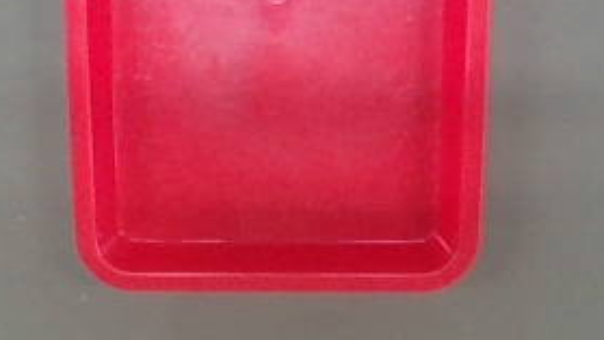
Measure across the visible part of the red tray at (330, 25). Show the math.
Physical size ≈ 26.0 cm
Endpoints: (68, 25), (486, 25)
Size in pixels = 486 - 68 = 418 px
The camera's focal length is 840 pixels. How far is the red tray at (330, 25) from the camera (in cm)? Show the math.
Depth = focal length × physical size / size in pixels = 840 × 26.0 / 418 = 52.2 cm
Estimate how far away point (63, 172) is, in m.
0.571
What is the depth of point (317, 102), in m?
0.557
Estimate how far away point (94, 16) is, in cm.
53.2
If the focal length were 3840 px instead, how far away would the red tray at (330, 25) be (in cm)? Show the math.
Depth = focal length × physical size / size in pixels = 3840 × 26.0 / 418 = 238.9 cm
